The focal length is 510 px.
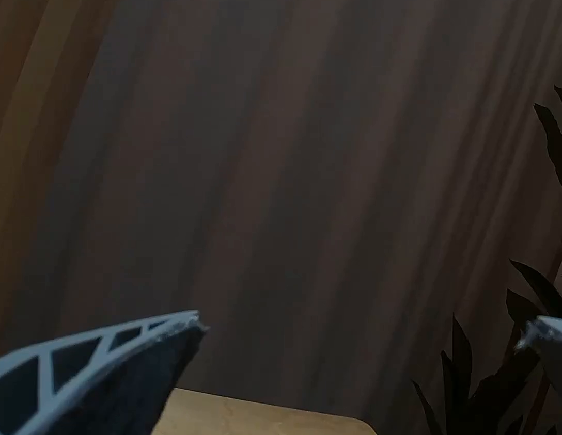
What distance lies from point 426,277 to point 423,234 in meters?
0.11

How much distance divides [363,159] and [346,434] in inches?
27.34

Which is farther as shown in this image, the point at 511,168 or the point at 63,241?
the point at 511,168

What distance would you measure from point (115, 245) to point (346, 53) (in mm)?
633

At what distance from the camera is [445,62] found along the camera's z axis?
3.731 ft

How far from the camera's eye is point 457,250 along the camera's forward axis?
1223 mm

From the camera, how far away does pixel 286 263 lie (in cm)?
113.3

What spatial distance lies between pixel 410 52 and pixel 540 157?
18.36 inches

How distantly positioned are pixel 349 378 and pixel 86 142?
0.78 meters

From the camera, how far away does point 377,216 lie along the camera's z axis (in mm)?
1171

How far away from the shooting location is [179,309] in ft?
3.61

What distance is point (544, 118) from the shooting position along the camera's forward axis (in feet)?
3.50

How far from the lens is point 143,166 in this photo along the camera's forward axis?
104.1 centimetres

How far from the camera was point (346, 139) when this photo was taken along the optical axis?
1.12 meters

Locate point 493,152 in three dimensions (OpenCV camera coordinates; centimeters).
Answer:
(53.2, -16.0, 120.8)

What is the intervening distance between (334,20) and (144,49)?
1.315ft

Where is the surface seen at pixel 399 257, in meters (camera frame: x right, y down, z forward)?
(0.275, 0.099, 1.182)

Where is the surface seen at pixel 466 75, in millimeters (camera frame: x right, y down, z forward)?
(444, -346, 1153)

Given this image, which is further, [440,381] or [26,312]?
[440,381]

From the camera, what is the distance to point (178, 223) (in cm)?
107.4
